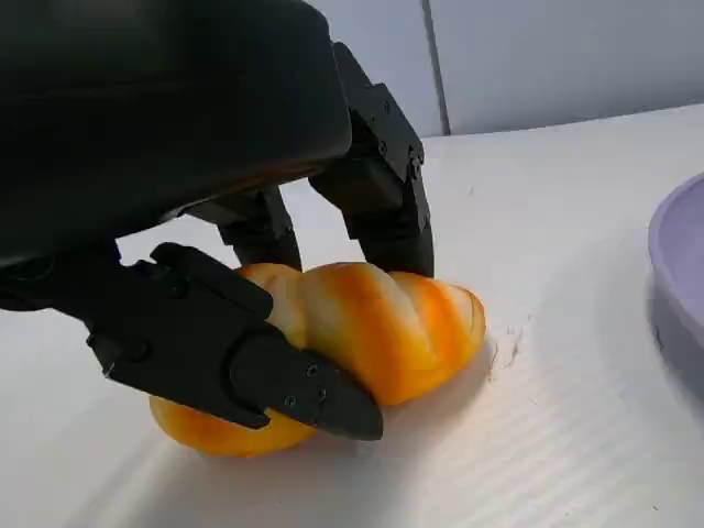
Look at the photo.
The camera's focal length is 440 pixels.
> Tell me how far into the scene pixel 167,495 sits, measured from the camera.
13.4 centimeters.
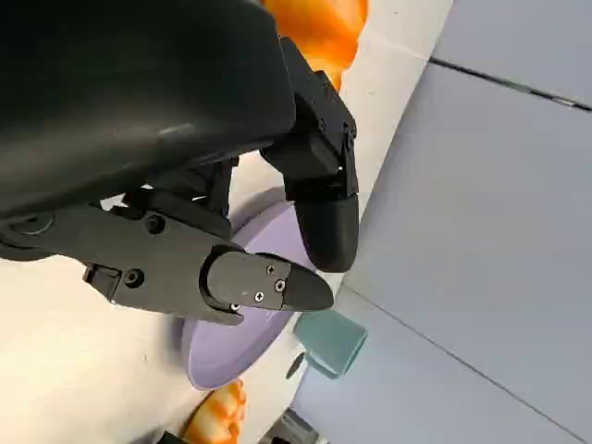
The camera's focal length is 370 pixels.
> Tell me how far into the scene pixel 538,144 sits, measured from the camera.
43.7 centimeters.
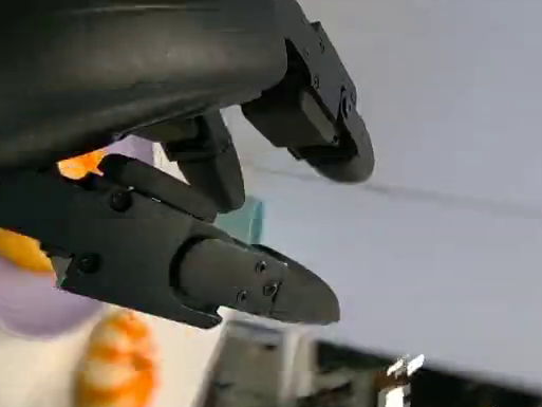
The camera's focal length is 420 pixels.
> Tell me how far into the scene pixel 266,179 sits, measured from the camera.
62.9 centimeters.
